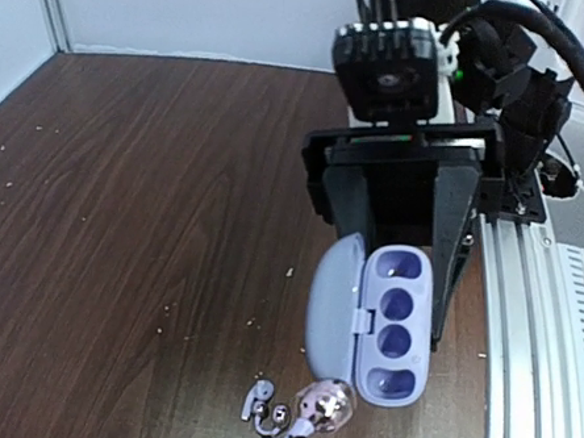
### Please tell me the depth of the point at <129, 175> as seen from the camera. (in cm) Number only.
47.5

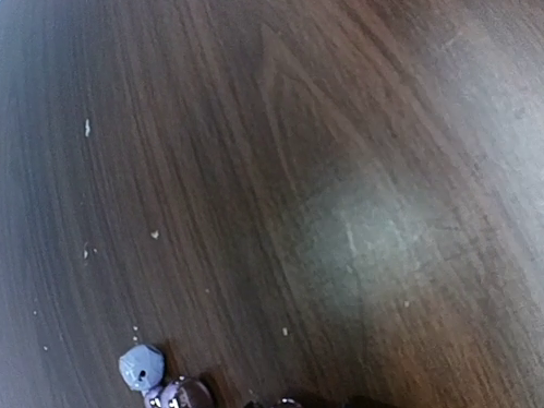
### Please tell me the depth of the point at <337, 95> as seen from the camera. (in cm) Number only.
10.2

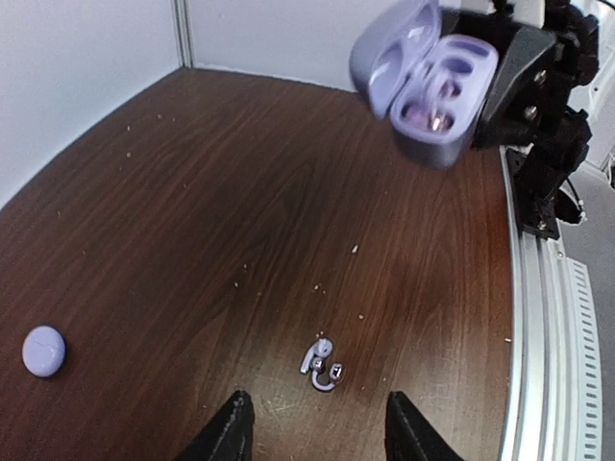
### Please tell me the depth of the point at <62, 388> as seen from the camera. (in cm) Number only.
21.0

